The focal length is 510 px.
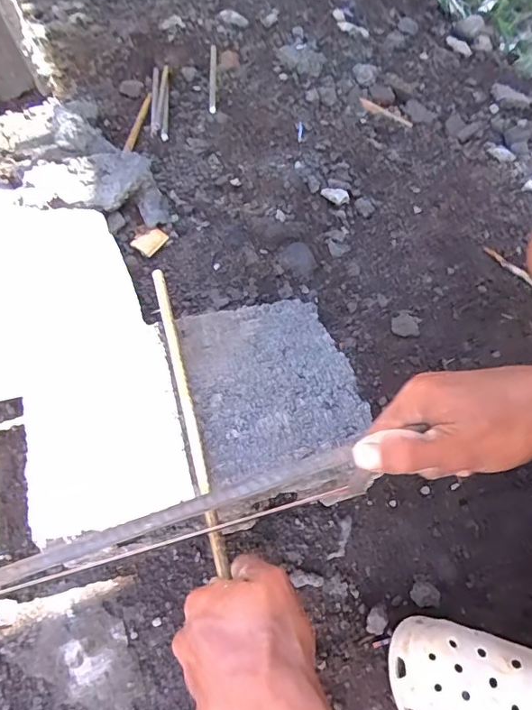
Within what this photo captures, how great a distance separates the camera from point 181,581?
0.45 m

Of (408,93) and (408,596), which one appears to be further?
(408,93)

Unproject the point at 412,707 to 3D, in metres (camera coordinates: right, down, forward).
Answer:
(0.119, 0.284, 0.388)

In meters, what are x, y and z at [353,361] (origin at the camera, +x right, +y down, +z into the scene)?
(0.113, 0.010, 0.644)

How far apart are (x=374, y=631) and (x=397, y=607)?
0.122 feet

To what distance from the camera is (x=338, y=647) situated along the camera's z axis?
440mm

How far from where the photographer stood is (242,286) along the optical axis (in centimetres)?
67.2

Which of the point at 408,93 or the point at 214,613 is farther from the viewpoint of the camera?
the point at 408,93

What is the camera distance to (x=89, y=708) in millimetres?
394

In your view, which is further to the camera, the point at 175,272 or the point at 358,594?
the point at 175,272

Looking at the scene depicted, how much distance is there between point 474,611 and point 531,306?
1.635 ft

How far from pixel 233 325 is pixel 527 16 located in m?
2.24

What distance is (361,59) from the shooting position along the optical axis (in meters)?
1.10

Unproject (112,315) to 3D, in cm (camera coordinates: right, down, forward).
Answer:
(-18.1, -4.5, 61.3)

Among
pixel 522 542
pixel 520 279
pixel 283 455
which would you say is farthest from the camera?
pixel 520 279

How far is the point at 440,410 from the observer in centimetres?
29.7

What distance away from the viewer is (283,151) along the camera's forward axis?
837mm

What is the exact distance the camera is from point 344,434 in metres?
0.42

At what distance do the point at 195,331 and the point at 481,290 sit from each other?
0.50m

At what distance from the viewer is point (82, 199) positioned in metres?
0.67

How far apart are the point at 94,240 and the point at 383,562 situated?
50.8 centimetres

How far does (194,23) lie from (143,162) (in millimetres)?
538

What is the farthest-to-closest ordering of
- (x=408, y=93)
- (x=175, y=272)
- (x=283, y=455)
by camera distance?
(x=408, y=93) → (x=175, y=272) → (x=283, y=455)
